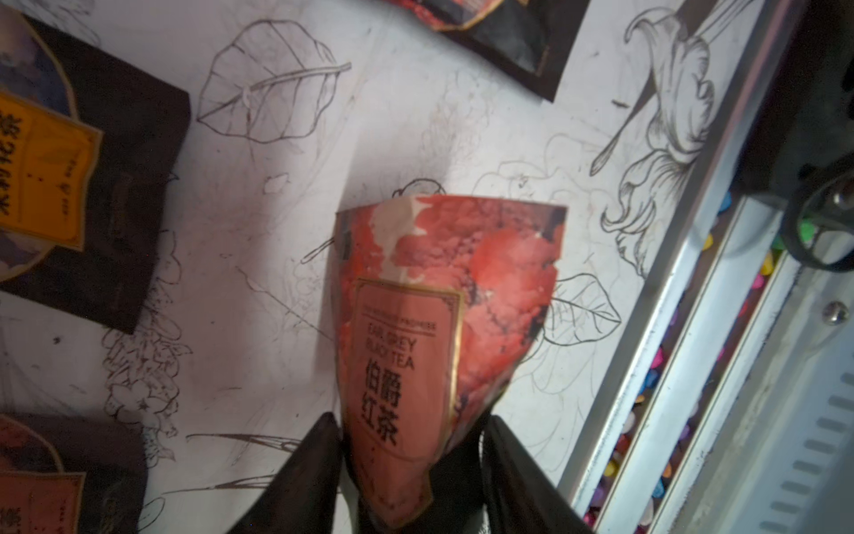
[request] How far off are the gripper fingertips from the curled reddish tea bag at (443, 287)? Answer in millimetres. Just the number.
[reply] 54
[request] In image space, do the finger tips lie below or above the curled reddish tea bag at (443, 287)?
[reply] below
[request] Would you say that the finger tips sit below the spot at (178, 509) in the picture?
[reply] no
